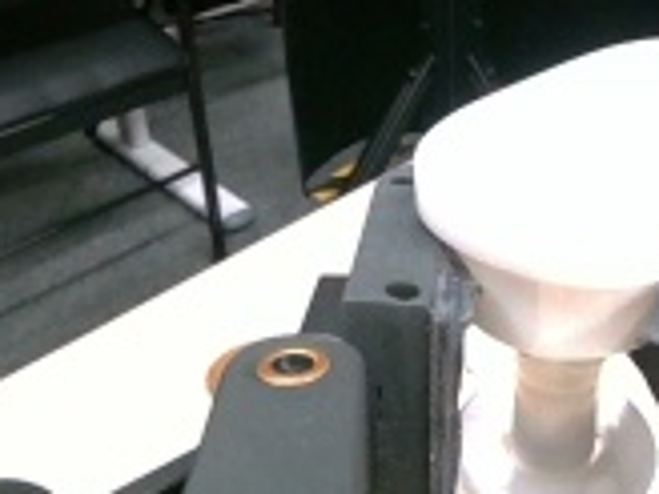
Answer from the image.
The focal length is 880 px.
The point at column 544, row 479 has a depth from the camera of 11 centimeters.
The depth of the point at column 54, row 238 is 168 centimeters.
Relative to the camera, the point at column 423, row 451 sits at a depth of 8 centimeters.
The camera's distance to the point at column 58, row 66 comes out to 125 centimeters.
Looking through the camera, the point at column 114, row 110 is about 126 centimeters away.
